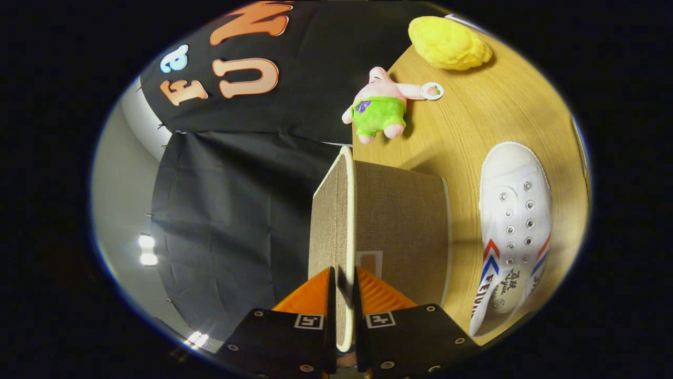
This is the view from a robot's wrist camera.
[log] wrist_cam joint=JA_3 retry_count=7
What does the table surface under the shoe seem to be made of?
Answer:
It seems to be made of wood or a wood-look laminate.
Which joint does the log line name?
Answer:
JA_3
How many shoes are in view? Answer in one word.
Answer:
One
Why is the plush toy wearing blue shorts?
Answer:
They're green, not blue.
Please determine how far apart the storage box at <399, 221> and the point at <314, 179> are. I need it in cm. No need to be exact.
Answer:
88 cm
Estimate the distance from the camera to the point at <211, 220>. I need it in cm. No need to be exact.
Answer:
82 cm
